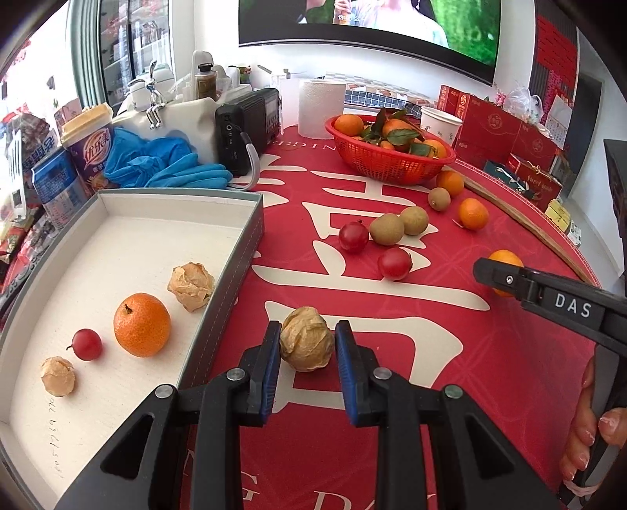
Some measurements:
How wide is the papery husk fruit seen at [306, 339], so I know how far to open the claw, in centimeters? I'd say 2.4 cm.
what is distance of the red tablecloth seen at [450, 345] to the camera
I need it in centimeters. Depth: 13.3 cm.
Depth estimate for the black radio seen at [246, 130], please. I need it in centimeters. Roughly 22.7 cm from the viewpoint.
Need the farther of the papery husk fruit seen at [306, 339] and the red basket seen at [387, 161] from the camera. The red basket is deeper.
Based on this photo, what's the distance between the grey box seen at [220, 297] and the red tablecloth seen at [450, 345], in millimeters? approx 146 mm
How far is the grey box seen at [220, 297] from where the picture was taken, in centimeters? 12.3 cm or so.
